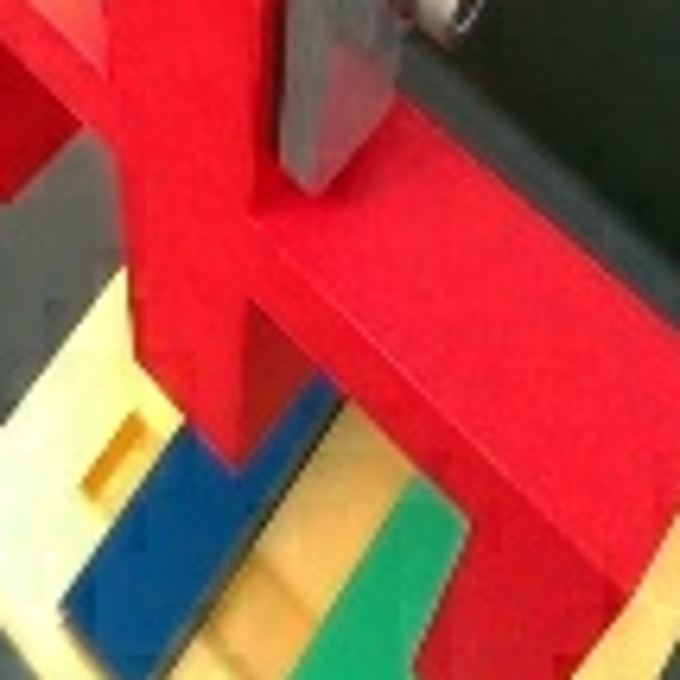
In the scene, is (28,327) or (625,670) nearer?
(625,670)

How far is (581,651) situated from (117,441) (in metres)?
0.27

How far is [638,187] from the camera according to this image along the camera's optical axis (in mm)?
469

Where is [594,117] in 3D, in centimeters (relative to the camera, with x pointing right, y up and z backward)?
(11.1, 7.5, -46.0)

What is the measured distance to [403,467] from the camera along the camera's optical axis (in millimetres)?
391

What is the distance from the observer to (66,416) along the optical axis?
385mm

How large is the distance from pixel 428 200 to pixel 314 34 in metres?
0.04

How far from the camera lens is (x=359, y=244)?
0.14m

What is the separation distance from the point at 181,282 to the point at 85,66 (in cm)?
3.3

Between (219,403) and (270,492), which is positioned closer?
(219,403)

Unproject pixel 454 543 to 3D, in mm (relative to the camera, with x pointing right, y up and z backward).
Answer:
(38, -52, -357)

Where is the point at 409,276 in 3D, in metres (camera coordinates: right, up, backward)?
(0.009, 0.007, -0.143)

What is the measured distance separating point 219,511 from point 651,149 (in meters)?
0.23

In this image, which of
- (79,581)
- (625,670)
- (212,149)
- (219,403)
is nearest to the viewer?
(212,149)

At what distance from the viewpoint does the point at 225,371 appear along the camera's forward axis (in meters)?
0.18

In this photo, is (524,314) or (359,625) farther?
(359,625)

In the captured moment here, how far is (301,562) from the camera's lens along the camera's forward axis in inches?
14.85

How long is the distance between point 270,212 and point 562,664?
0.208ft

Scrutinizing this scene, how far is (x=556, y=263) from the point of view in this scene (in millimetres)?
148

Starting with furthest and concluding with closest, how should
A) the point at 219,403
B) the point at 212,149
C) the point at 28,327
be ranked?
the point at 28,327
the point at 219,403
the point at 212,149

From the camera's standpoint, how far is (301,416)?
1.187 ft

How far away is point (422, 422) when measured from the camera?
14.1 centimetres
